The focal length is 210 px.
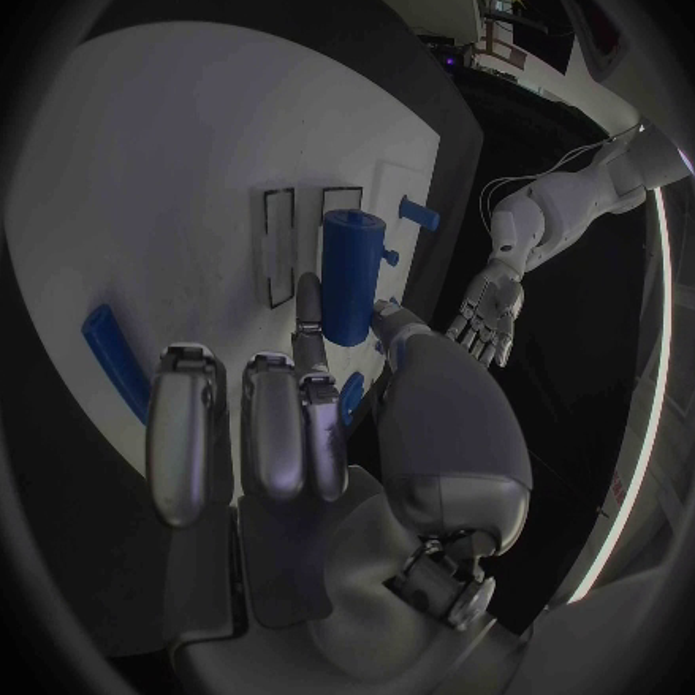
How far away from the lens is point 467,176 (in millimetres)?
405

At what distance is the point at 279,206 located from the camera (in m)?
0.10

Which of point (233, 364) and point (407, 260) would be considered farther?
point (407, 260)

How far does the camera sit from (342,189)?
0.13m

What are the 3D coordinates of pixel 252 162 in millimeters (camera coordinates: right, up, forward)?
(-45, 70, 80)

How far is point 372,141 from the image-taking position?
13.3cm

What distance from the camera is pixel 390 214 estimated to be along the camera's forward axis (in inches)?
7.61

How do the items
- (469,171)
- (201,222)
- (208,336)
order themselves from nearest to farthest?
(201,222) → (208,336) → (469,171)

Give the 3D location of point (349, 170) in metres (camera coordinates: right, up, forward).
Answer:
(0.001, 0.099, 0.129)

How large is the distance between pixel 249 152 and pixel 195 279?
0.05m

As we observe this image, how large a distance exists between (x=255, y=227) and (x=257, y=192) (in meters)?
0.01

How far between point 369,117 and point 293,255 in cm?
10.1

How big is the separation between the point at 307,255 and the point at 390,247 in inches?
4.64

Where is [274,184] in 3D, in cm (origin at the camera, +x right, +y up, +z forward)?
(-3.8, 6.8, 9.4)

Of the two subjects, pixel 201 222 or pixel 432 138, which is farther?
pixel 432 138

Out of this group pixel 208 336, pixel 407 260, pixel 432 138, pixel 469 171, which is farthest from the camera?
pixel 469 171

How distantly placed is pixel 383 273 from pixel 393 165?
0.10 metres

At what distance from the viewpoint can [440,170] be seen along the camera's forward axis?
0.26 meters

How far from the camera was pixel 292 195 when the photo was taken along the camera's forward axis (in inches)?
4.16

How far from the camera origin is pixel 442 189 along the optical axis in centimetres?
29.3

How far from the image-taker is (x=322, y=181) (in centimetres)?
11.7

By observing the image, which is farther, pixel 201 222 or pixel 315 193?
pixel 315 193
